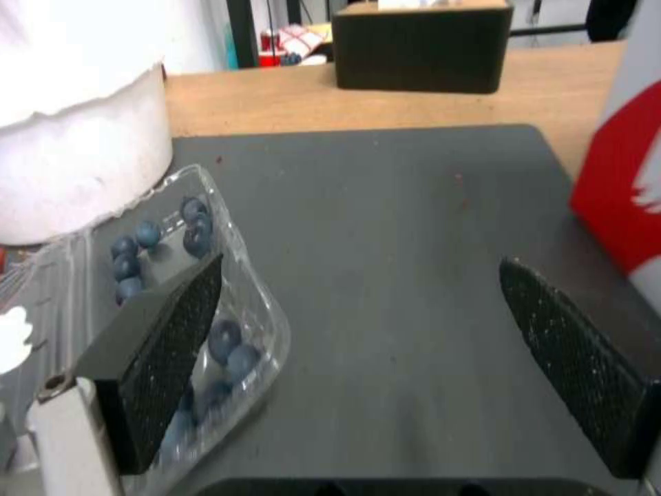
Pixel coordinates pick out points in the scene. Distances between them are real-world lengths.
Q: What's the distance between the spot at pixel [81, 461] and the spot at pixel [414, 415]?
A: Straight line: 148mm.
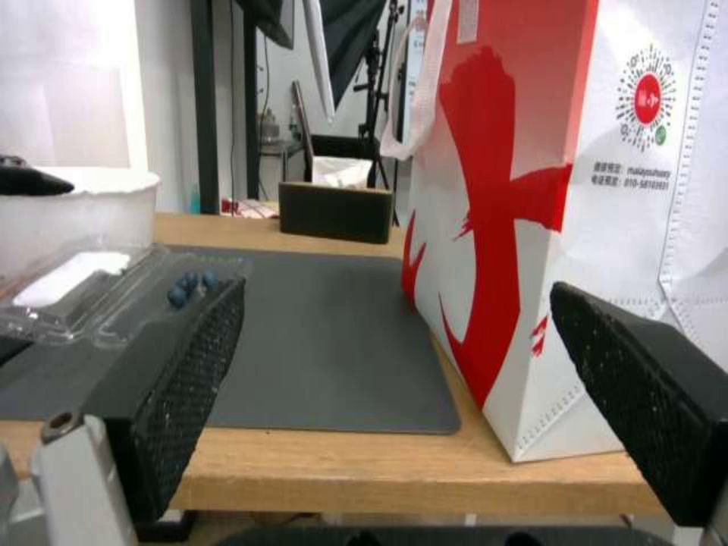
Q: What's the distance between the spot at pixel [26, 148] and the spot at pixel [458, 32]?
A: Straight line: 970mm.
